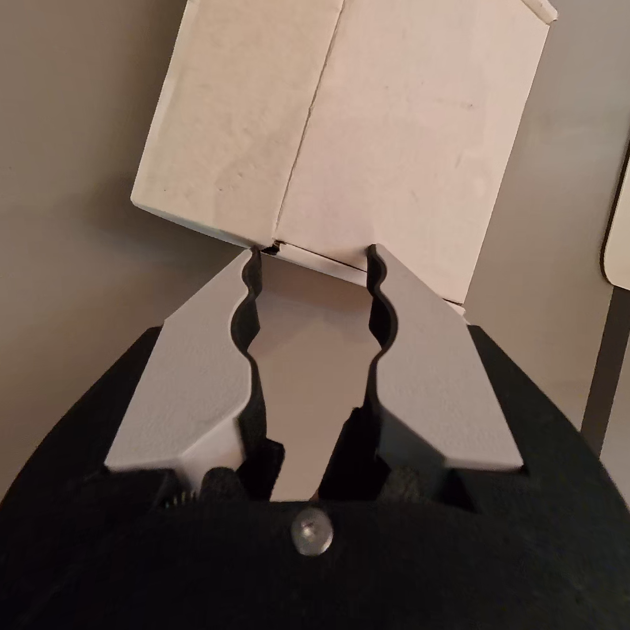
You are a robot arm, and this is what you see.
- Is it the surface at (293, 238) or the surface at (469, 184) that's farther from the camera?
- the surface at (469, 184)
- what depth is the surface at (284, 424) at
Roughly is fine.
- 21 centimeters
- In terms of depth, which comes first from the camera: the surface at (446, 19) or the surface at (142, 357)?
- the surface at (142, 357)
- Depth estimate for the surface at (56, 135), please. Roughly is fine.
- 14 centimeters
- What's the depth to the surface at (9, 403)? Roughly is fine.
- 15 centimeters
